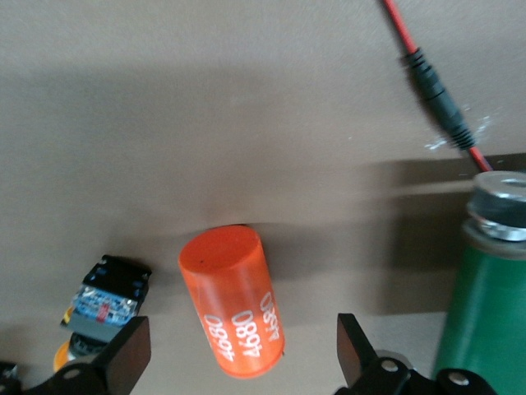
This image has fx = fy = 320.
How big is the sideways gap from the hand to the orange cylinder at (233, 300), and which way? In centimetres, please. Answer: 0.7 cm to the left.
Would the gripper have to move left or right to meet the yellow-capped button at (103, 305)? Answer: Left.
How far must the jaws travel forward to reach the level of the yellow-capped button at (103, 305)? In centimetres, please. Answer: Around 2.0 cm.
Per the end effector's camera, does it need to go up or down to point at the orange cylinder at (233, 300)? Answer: Up.
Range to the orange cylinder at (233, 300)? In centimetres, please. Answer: Around 16.6 cm.
